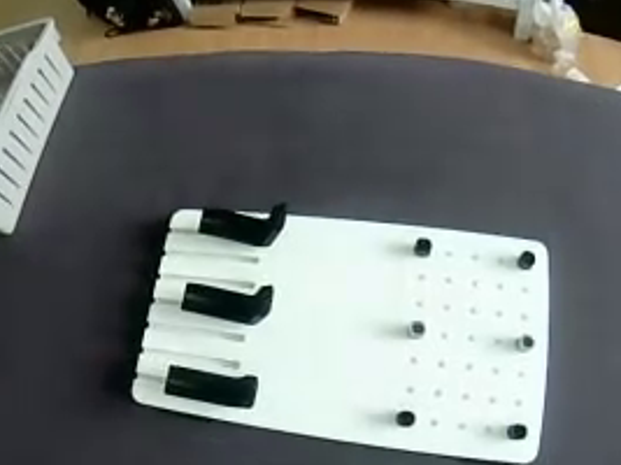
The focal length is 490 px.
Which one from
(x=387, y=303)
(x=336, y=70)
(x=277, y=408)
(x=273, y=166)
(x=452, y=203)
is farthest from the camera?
(x=336, y=70)

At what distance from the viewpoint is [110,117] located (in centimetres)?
46.4

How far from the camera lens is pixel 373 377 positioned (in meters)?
0.322

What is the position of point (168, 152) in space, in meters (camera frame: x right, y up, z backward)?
(-0.125, 0.076, -0.432)

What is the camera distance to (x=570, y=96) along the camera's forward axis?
412 millimetres

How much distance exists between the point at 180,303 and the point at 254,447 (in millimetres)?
122

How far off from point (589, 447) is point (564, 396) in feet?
0.142

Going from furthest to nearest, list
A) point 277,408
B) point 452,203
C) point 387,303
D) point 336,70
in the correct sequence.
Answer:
1. point 336,70
2. point 452,203
3. point 387,303
4. point 277,408

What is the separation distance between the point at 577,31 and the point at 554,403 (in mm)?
1434

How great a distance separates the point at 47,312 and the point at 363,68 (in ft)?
1.190

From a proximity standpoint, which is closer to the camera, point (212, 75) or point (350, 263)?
point (350, 263)

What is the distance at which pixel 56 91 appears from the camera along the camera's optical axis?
0.477m

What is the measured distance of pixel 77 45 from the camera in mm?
1686

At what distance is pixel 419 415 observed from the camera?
307 mm

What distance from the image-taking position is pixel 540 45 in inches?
53.23

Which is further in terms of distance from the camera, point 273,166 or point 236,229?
point 273,166

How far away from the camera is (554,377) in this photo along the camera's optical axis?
31.3 centimetres

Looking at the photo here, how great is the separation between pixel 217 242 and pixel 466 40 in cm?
134.6

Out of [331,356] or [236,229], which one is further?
[236,229]

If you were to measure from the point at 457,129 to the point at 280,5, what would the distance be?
1.321m

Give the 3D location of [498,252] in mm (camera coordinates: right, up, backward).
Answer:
(141, -10, -350)

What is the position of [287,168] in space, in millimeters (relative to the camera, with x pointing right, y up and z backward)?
(-18, 53, -408)

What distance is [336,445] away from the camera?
12.26 inches
